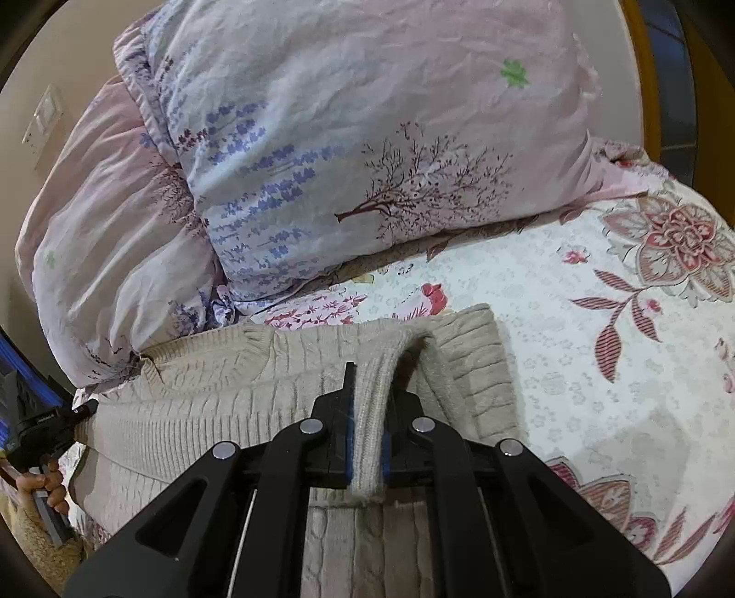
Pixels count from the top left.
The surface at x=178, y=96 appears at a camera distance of 155 millimetres.
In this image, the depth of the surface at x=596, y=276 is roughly 151 millimetres.
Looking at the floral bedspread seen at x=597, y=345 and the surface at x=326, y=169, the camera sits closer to the floral bedspread seen at x=597, y=345.
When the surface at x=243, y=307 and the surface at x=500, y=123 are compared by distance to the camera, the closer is the surface at x=500, y=123.
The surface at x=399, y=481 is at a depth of 63 millimetres.
